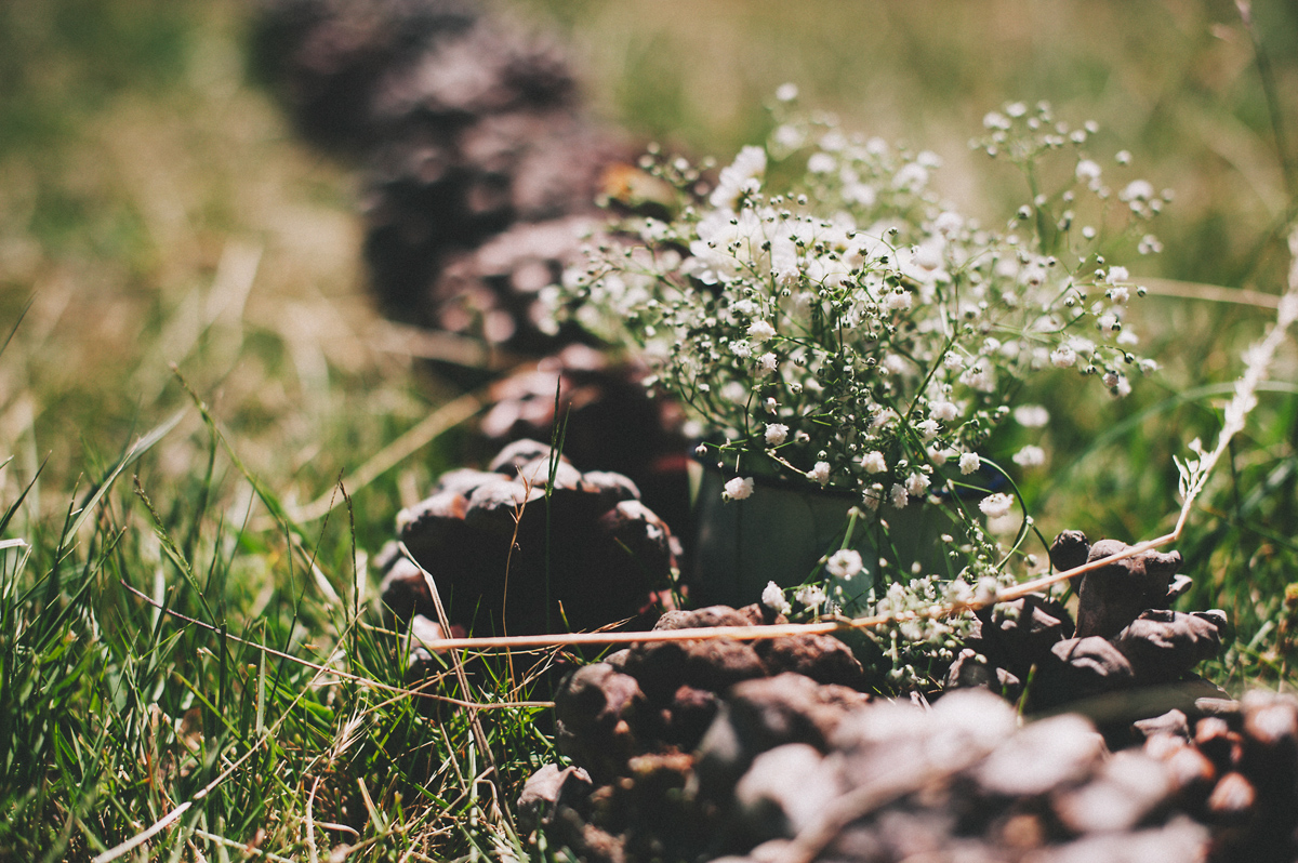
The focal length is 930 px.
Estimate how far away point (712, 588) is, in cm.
28.9
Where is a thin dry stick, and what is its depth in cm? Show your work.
Pixel: (339, 671)
Endpoints: (124, 585), (550, 706)
Size in the image = √((550 − 124)² + (706 − 585)²) = 443 px
True size ≈ 11.4 cm
Distance from the camera = focal length × true size ÷ size in the image = 930 × 11.4 ÷ 443 = 23.9 cm
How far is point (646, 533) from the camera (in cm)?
27.6
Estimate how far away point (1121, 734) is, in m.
0.228
